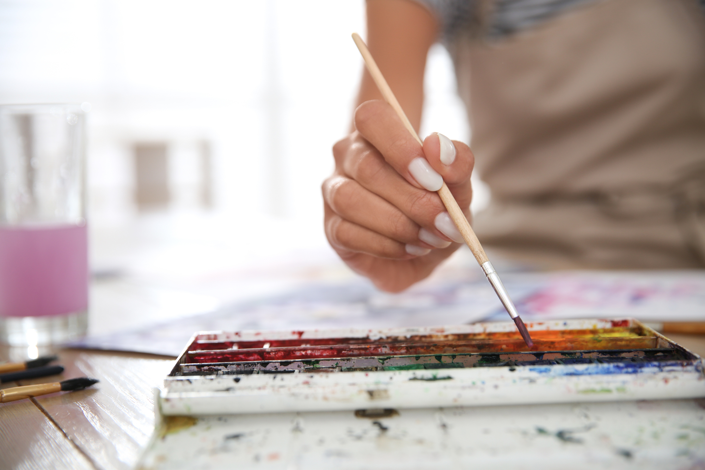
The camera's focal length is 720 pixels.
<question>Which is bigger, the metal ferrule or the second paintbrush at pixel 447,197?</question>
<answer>The second paintbrush, by longest dimension.</answer>
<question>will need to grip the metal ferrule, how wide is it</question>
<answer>0.5 cm or so.</answer>
